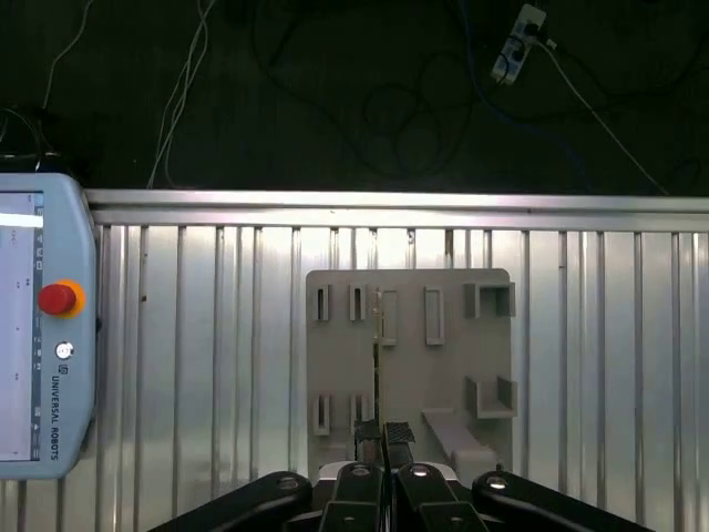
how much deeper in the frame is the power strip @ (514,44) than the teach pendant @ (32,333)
Something like 0.861 meters.
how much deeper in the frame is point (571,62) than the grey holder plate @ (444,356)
Something like 0.863 meters.
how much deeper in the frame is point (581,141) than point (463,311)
Something like 0.854 meters.
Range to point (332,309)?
Around 0.447 meters.
